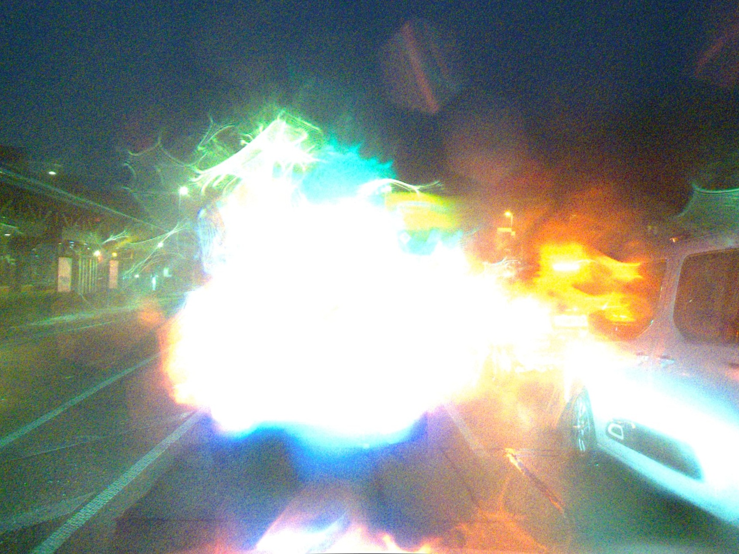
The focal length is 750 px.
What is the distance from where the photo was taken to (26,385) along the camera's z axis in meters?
10.2

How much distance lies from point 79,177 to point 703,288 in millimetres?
42055

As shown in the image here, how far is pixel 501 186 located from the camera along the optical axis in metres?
49.2

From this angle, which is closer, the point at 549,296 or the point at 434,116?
the point at 549,296

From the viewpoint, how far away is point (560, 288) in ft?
32.2

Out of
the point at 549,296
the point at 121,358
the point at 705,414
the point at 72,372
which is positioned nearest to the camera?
the point at 705,414

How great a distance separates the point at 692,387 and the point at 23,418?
6403 millimetres

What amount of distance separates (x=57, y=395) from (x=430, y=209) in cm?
4182

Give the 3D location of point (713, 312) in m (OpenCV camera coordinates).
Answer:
(2.02, 0.20, 4.38)

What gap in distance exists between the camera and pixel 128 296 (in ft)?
116

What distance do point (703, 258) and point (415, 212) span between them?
45.6 m

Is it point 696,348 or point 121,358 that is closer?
point 696,348

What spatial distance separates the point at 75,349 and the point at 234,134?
9.91m

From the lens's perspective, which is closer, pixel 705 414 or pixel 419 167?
pixel 705 414

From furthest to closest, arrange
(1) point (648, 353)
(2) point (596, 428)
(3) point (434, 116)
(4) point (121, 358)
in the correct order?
(3) point (434, 116) → (4) point (121, 358) → (2) point (596, 428) → (1) point (648, 353)

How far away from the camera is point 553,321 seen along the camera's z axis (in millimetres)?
9830

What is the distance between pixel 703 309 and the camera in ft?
14.7

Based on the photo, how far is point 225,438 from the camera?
557cm

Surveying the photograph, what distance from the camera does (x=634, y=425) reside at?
5.10 metres

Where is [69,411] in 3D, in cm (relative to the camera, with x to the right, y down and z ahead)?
(-335, 143, 833)

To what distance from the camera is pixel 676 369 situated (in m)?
4.62

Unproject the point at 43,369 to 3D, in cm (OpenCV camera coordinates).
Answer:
(-526, 142, 1201)

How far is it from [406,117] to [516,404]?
41.4m
